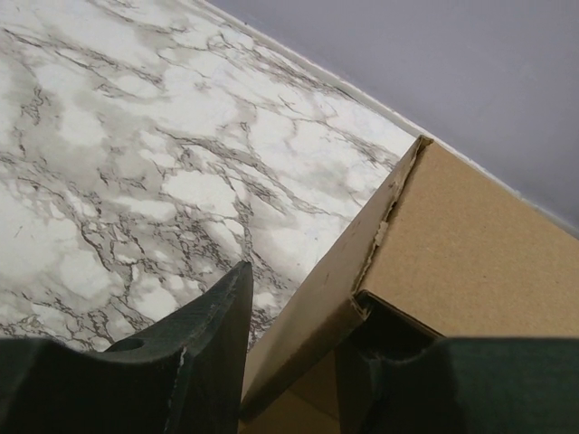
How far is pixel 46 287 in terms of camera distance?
223 millimetres

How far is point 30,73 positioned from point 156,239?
0.179 meters

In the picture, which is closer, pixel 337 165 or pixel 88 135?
pixel 88 135

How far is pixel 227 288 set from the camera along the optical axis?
113mm

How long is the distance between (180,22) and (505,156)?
0.418 m

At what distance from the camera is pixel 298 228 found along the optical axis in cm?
31.6

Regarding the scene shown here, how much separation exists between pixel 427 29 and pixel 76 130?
1.203 ft

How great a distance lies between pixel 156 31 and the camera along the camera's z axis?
413 millimetres

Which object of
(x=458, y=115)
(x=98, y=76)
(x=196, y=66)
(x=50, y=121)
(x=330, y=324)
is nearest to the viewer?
(x=330, y=324)

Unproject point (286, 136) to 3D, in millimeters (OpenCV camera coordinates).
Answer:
(-3, -78, 383)

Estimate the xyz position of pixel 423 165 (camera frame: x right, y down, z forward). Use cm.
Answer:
(3.5, -1.3, 10.1)

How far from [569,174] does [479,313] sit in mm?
493

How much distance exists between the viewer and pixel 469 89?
448 millimetres

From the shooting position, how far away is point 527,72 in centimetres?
41.1

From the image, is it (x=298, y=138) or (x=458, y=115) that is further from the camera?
(x=458, y=115)

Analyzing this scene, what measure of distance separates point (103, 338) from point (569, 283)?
0.710 ft

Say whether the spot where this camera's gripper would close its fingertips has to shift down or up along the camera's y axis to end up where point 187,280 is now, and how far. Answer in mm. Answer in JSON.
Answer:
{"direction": "down", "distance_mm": 21}

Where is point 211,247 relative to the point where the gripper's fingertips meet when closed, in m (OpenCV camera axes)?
(-0.054, 0.001, 0.127)

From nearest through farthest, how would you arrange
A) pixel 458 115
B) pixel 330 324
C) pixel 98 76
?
1. pixel 330 324
2. pixel 98 76
3. pixel 458 115

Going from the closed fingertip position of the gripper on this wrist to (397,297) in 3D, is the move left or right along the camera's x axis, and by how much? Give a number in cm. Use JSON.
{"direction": "right", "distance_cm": 2.0}

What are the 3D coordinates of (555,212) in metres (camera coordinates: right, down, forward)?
(0.348, -0.005, 0.492)

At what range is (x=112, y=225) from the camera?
0.260m

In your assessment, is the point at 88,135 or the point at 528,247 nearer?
the point at 528,247

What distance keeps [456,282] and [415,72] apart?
0.441m

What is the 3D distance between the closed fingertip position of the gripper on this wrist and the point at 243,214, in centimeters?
16.0

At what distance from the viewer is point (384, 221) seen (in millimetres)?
88

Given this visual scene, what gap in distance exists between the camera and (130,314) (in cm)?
23.0
